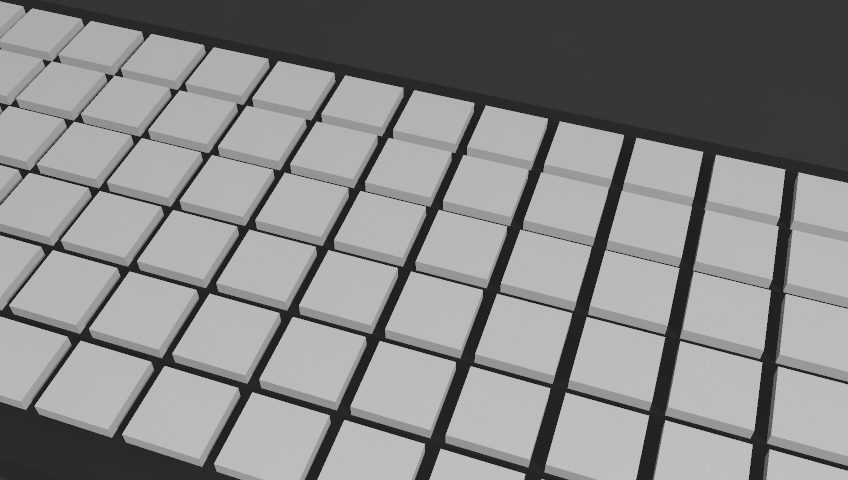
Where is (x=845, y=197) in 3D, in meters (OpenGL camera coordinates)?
(0.096, 0.010, -0.213)

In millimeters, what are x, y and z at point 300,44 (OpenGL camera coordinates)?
(-37, 58, -280)

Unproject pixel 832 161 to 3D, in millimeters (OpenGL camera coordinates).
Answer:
(107, 21, -245)

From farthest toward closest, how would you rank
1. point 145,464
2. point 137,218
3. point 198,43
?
point 198,43, point 137,218, point 145,464

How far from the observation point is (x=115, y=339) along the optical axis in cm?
18.9

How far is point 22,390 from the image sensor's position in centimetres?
18.0

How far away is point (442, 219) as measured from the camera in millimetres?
209

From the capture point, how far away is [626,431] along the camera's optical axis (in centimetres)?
17.3

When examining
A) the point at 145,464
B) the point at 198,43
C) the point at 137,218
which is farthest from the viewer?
the point at 198,43

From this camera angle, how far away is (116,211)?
0.211m

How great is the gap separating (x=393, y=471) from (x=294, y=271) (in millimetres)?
52

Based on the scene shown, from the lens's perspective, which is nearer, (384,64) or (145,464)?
(145,464)

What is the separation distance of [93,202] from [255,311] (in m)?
0.051

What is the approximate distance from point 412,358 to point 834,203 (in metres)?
0.104

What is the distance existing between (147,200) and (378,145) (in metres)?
0.056

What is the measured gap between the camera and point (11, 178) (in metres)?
0.219

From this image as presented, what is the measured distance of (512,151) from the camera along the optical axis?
224mm

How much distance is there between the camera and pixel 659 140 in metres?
0.230

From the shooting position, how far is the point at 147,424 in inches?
6.89

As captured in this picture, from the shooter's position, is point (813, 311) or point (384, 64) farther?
point (384, 64)

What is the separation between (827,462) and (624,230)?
0.063 metres

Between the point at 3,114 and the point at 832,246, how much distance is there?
199mm
